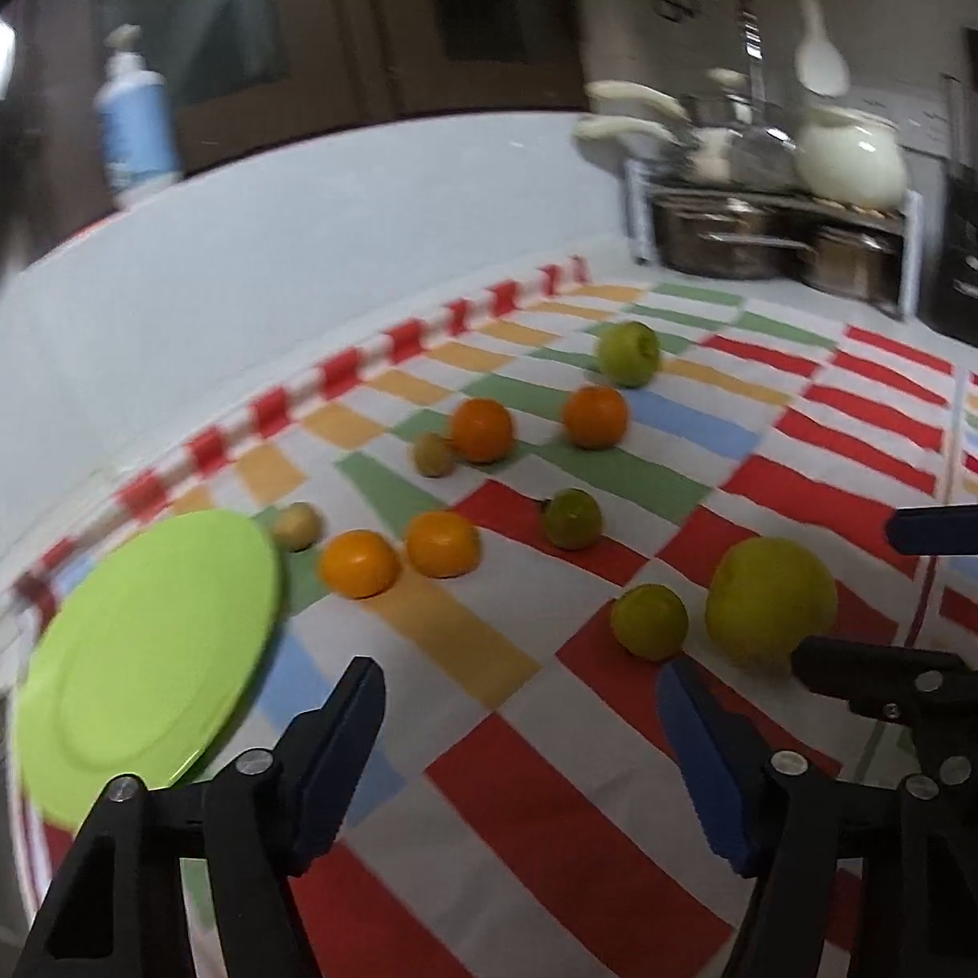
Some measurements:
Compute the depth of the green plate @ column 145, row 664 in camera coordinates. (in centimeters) 21.1 centimeters.
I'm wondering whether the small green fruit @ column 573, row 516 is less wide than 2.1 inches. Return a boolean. True
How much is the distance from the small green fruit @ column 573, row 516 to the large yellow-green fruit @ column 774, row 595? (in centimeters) 10.1 centimeters.
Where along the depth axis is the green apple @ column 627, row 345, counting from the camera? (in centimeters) 32.1 centimeters.
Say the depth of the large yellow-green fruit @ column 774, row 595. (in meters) 0.146 meters.
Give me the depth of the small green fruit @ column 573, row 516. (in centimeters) 22.3 centimeters.
